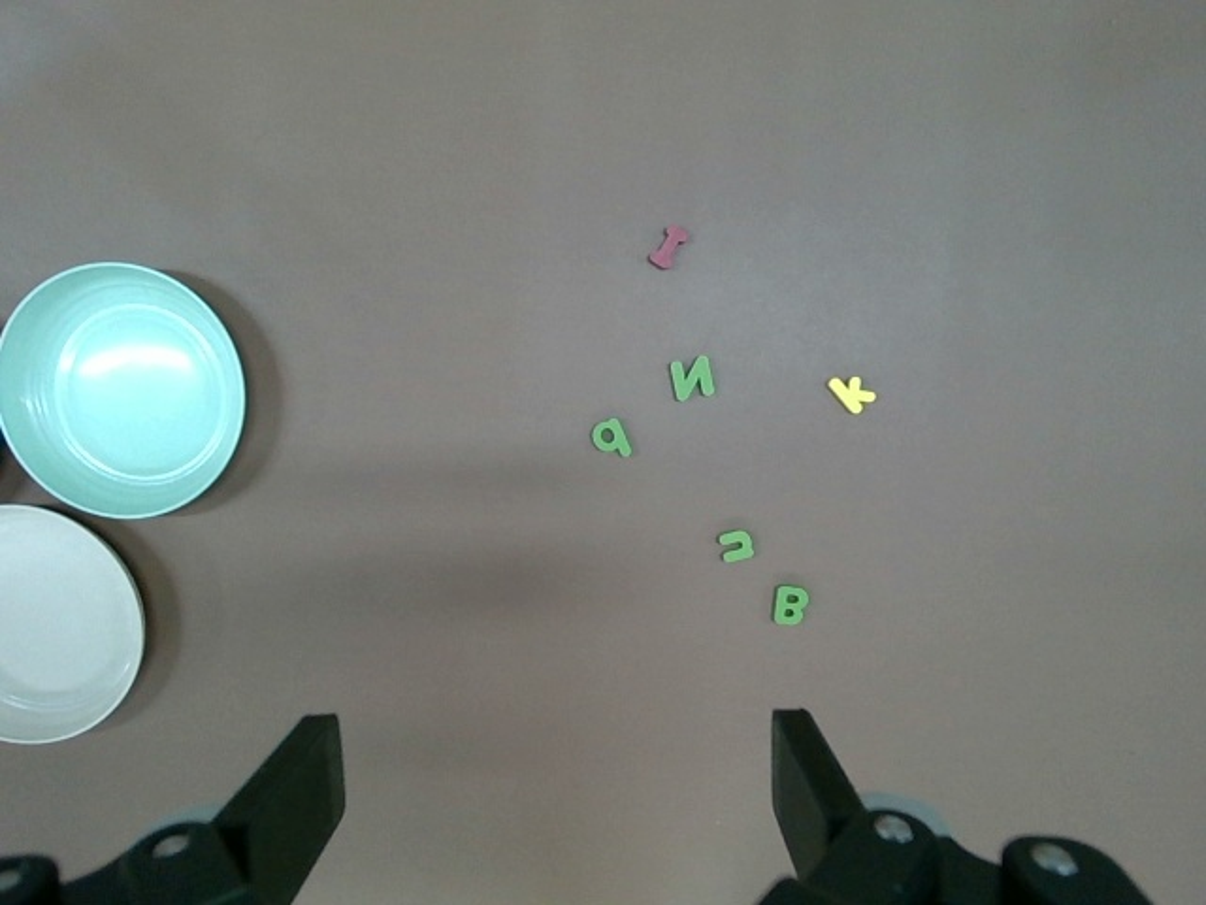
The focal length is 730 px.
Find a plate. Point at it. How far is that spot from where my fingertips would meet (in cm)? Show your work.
Where the fingertips would meet: pixel (558, 721), depth ≈ 16.4 cm
Plate: pixel (123, 394), depth ≈ 58.1 cm
Forward = object depth - fingertip depth = 58.1 - 16.4 = 41.7 cm
Right of the fingertips ≈ -37.8 cm
Down from the fingertips ≈ -10.8 cm
Total distance = √(forward² + right² + down²) = √(41.7² + (-37.8)² + (-10.8)²) = 57.3 cm
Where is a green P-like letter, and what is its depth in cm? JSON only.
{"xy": [788, 598], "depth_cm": 58.4}
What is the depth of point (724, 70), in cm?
54.6
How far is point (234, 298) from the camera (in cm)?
57.6
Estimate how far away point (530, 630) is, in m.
0.60
